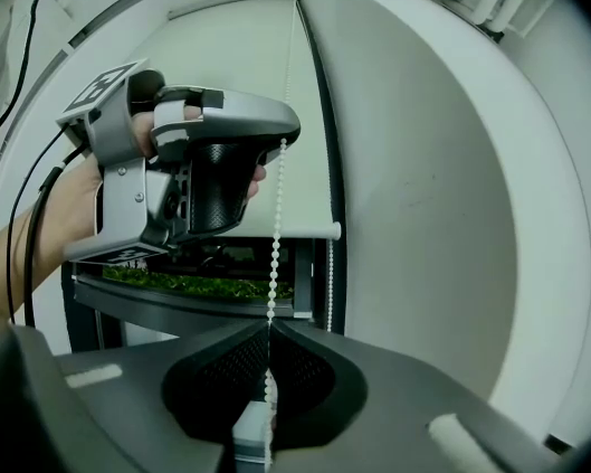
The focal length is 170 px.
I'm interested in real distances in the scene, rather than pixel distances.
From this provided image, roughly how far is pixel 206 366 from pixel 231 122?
4.95 inches

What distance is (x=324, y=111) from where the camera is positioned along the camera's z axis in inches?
11.97

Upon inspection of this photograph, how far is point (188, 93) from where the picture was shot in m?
0.078

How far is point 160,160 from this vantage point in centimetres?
8.9

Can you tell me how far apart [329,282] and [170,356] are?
9.35 inches

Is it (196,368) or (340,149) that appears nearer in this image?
(196,368)

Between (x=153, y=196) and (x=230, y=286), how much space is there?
0.708m

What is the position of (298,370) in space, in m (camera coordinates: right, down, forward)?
(0.003, 0.069, 0.074)

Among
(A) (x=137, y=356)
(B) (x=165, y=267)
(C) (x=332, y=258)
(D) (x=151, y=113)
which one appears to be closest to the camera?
(A) (x=137, y=356)

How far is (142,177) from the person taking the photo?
69mm

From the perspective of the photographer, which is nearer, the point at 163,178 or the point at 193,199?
the point at 163,178

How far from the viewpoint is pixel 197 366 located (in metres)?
0.045

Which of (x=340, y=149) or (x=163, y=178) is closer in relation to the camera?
(x=163, y=178)

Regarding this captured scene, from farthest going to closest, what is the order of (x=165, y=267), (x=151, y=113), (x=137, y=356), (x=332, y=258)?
(x=165, y=267) → (x=332, y=258) → (x=151, y=113) → (x=137, y=356)

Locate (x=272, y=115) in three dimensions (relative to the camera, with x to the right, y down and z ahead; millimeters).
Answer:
(-14, -82, 100)

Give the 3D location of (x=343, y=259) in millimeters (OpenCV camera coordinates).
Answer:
(76, 37, 264)

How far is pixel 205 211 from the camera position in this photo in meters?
0.119

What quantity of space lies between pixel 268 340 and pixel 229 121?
0.461ft

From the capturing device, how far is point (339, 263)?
262 millimetres

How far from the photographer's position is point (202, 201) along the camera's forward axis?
4.65 inches

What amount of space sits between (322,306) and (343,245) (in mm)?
107

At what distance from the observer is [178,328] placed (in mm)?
268

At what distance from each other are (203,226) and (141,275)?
101.5cm
